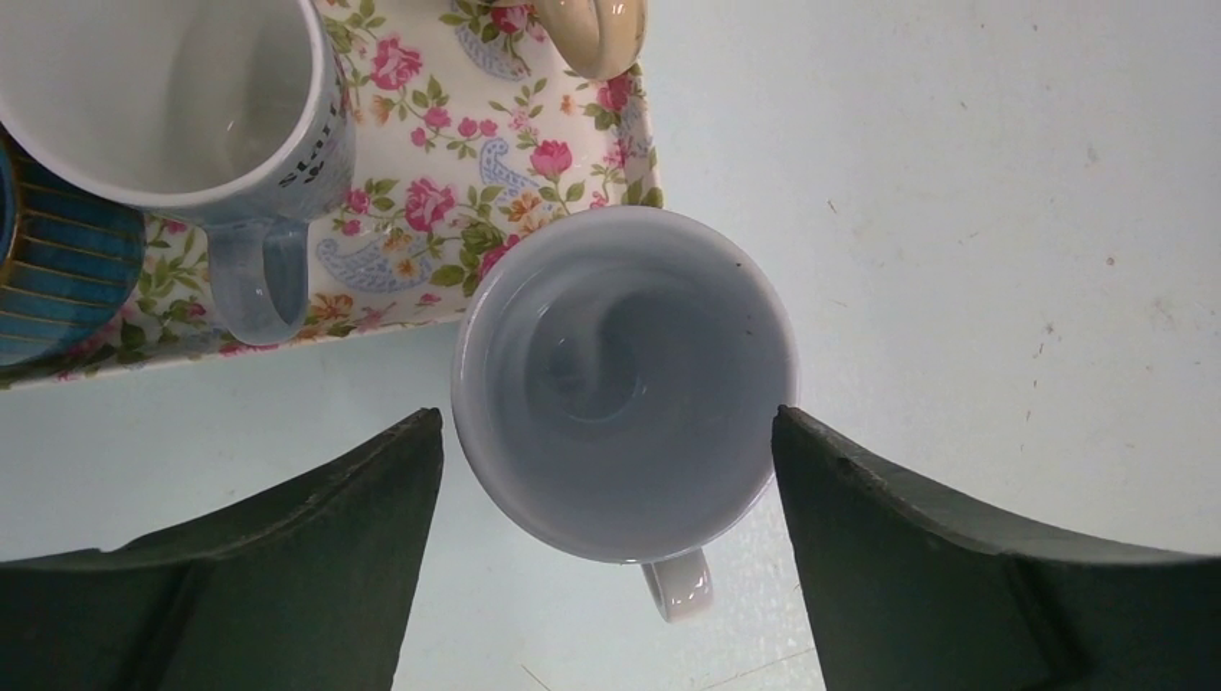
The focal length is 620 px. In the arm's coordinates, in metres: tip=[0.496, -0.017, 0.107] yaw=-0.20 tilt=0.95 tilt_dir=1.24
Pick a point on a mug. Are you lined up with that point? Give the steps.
Mug: pixel (625, 377)
Going straight down, the gripper lands at: (581, 415)
Gap right in the image ≈ 0.015 m
Gap up in the image ≈ 0.012 m
Image right, in the arm's axes = (cos(yaw), sin(yaw)) = (cos(-0.20), sin(-0.20)) = (0.980, -0.199)
Image up, in the arm's axes = (-sin(yaw), cos(yaw)) = (0.199, 0.980)
Move = gap right × image right + gap up × image up = 0.015 × (0.980, -0.199) + 0.012 × (0.199, 0.980) = (0.017, 0.009) m
Target = tip + move = (0.496, -0.017) + (0.017, 0.009) = (0.513, -0.008) m
Distance to move = √(0.017² + 0.009²) = 0.019 m
Lined up (within 0.02 m)? 0.019 < 0.02, so yes
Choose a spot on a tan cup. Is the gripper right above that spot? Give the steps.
Tan cup: pixel (595, 29)
Going straight down, the gripper lands at: (581, 415)
Gap right in the image ≈ 0.002 m
Gap up in the image ≈ 0.116 m
Image right, in the arm's axes = (cos(yaw), sin(yaw)) = (cos(-0.20), sin(-0.20)) = (0.980, -0.199)
Image up, in the arm's axes = (-sin(yaw), cos(yaw)) = (0.199, 0.980)
Move = gap right × image right + gap up × image up = 0.002 × (0.980, -0.199) + 0.116 × (0.199, 0.980) = (0.025, 0.113) m
Target = tip + move = (0.496, -0.017) + (0.025, 0.113) = (0.521, 0.096) m
Distance to move = √(0.025² + 0.113²) = 0.116 m
Lined up (within 0.02 m)? 0.116 ≥ 0.02, so no
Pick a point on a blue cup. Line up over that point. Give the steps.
Blue cup: pixel (69, 233)
Going straight down, the gripper lands at: (581, 415)
Gap right in the image ≈ -0.141 m
Gap up in the image ≈ 0.051 m
Image right, in the arm's axes = (cos(yaw), sin(yaw)) = (cos(-0.20), sin(-0.20)) = (0.980, -0.199)
Image up, in the arm's axes = (-sin(yaw), cos(yaw)) = (0.199, 0.980)
Move = gap right × image right + gap up × image up = -0.141 × (0.980, -0.199) + 0.051 × (0.199, 0.980) = (-0.128, 0.078) m
Target = tip + move = (0.496, -0.017) + (-0.128, 0.078) = (0.368, 0.061) m
Distance to move = √((-0.128)² + 0.078²) = 0.150 m
Lined up to begin with (within 0.02 m)? 0.150 ≥ 0.02, so no
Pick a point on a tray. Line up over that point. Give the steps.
Tray: pixel (506, 144)
Going straight down, the gripper lands at: (581, 415)
Gap right in the image ≈ -0.025 m
Gap up in the image ≈ 0.101 m
Image right, in the arm's axes = (cos(yaw), sin(yaw)) = (cos(-0.20), sin(-0.20)) = (0.980, -0.199)
Image up, in the arm's axes = (-sin(yaw), cos(yaw)) = (0.199, 0.980)
Move = gap right × image right + gap up × image up = -0.025 × (0.980, -0.199) + 0.101 × (0.199, 0.980) = (-0.004, 0.104) m
Target = tip + move = (0.496, -0.017) + (-0.004, 0.104) = (0.492, 0.087) m
Distance to move = √((-0.004)² + 0.104²) = 0.104 m
Lined up to begin with (within 0.02 m)? 0.104 ≥ 0.02, so no
